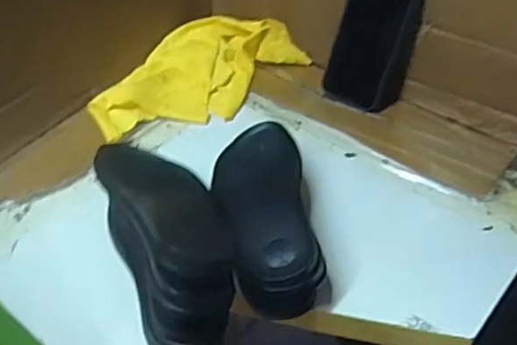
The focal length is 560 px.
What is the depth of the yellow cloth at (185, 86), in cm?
77.4
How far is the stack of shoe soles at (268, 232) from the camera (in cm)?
56.0
